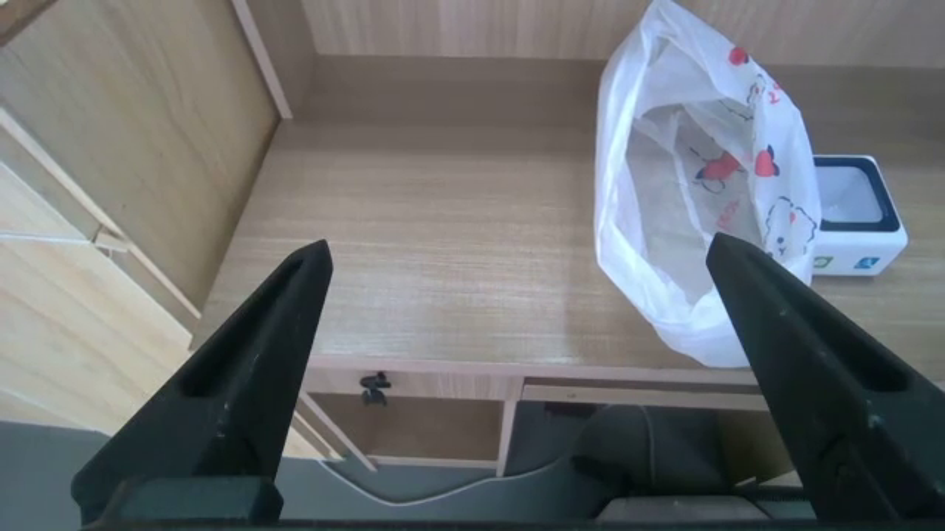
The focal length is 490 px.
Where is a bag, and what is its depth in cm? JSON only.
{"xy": [703, 164], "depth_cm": 58.0}
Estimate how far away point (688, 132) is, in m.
0.593
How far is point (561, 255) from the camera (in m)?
0.517
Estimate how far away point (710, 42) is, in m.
0.506
